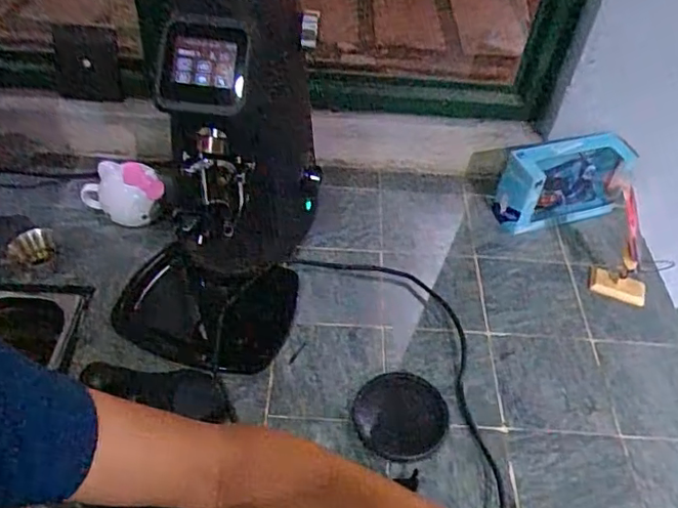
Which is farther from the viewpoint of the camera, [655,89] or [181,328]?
[655,89]

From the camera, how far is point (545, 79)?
1.083 meters

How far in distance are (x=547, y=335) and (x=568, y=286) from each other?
0.370 ft

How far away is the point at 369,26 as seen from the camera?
2679 mm

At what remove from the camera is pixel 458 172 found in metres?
1.127

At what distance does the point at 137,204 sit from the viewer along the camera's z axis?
0.966 m

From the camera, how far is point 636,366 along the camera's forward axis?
0.867 m

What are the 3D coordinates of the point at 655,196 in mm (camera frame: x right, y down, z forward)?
(673, -123, 1288)

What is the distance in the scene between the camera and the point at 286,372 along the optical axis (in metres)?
0.817

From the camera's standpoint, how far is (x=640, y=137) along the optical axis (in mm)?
1186

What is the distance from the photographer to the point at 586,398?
0.819 m

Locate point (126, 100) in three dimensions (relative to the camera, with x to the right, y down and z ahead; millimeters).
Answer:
(-376, -271, 1072)

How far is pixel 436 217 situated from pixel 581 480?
0.473 m

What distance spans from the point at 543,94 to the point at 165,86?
0.709 metres

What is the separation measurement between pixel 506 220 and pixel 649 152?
16.20 inches

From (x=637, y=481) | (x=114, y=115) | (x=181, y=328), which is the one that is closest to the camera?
(x=637, y=481)

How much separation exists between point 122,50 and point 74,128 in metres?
0.170

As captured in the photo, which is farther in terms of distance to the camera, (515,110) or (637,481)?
(515,110)

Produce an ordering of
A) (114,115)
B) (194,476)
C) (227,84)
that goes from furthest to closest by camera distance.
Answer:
(114,115), (227,84), (194,476)

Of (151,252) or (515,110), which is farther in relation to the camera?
(515,110)

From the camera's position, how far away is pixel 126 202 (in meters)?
0.972

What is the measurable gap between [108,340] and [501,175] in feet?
2.321

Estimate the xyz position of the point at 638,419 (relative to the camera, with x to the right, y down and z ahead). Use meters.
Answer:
(0.398, 0.220, 0.805)
